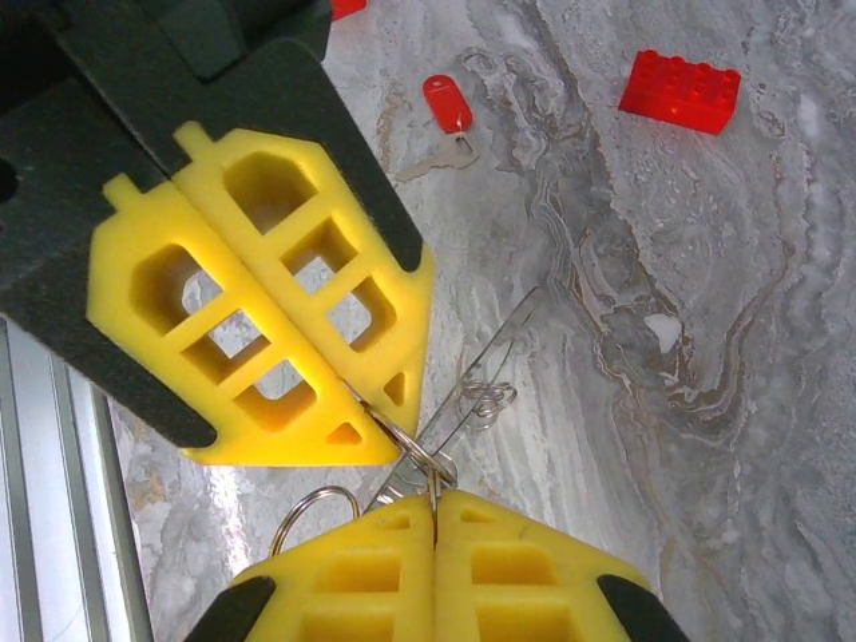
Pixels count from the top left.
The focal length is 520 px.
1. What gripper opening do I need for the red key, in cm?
About 2.2cm
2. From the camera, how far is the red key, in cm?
About 33.4cm
